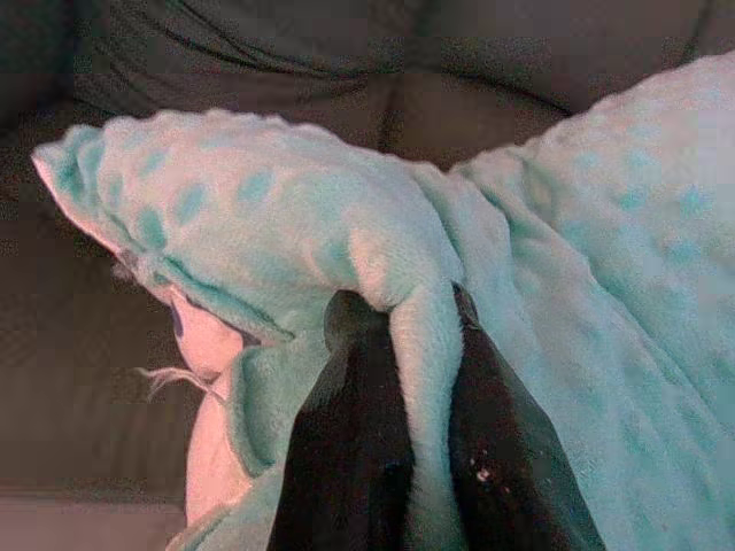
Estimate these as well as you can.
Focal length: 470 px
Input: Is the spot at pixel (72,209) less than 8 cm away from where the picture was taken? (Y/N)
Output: N
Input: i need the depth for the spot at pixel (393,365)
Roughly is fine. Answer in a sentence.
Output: It's roughly 7 cm from the lens.
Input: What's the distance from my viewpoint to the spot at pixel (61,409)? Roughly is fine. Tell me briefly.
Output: About 37 cm.
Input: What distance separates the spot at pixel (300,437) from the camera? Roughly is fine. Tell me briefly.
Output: Around 6 cm.
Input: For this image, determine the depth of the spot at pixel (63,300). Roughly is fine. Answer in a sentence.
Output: The camera is 40 cm from the spot at pixel (63,300).
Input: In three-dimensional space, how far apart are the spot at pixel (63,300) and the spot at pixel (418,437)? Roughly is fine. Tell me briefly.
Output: Straight line: 44 cm.
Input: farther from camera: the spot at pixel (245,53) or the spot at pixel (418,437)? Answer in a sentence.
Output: I think the spot at pixel (245,53).
